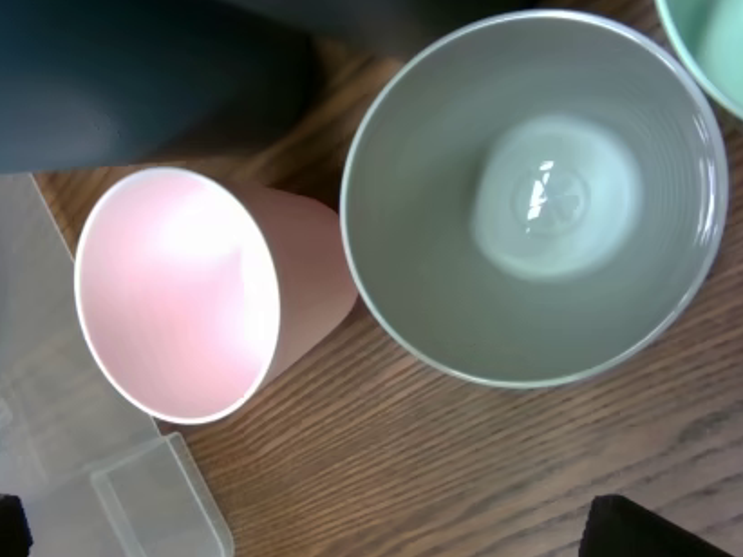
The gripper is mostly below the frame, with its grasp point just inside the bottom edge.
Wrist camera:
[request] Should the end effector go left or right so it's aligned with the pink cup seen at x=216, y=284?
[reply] left
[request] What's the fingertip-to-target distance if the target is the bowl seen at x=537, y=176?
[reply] 0.148m
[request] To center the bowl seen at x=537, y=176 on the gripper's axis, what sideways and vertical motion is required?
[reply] 0.078m to the right, 0.033m up
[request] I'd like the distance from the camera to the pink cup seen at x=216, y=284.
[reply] 0.222m
